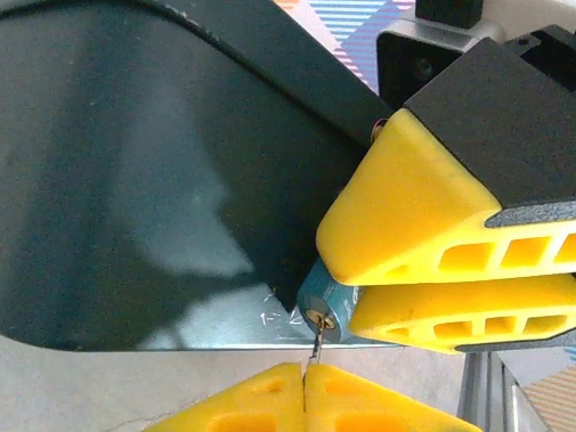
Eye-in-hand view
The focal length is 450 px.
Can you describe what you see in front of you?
A large dark teal surface with rounded corners fills much of the view, resting on a pale grey surface. Yellow gripper fingers with a black mount reach in from the right around a small blue-teal cylinder, while my own yellow fingers at the bottom hold a thin metal piece up to it. Patterned, colourful material shows at the top and lower right.

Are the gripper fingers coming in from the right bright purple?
No, they're yellow.

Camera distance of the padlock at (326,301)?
9.9 cm

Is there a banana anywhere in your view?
No, there is no banana in view.

